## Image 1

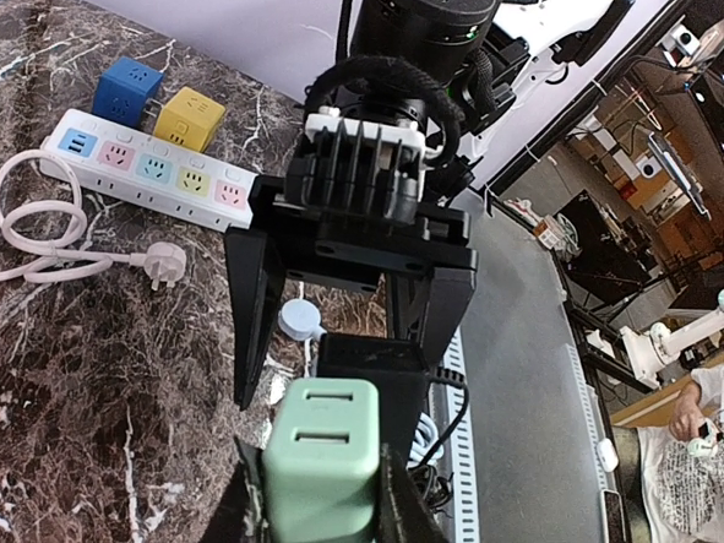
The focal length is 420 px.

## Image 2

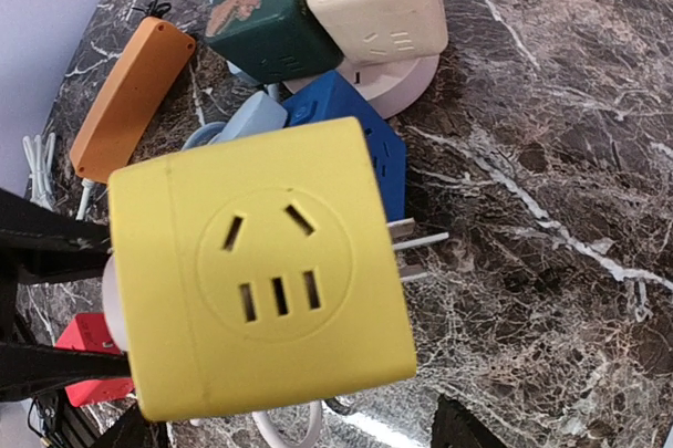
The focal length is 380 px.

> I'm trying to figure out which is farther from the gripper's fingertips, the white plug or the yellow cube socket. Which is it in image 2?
white plug
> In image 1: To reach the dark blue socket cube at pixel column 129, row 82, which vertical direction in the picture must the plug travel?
up
